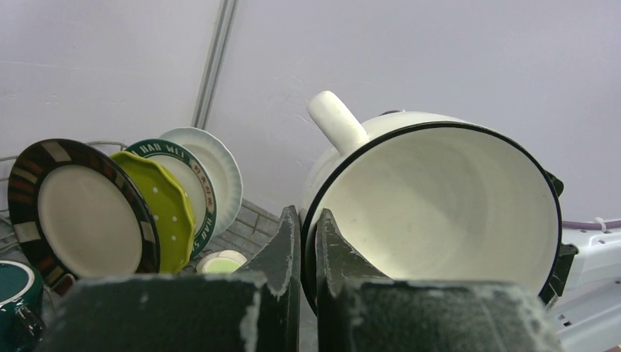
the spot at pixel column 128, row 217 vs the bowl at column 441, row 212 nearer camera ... the bowl at column 441, row 212
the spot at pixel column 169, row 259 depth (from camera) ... 0.433 m
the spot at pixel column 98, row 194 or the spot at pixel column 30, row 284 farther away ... the spot at pixel column 98, row 194
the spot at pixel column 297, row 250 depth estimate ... 0.097 m
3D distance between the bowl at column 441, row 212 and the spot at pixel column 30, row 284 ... 0.394 m
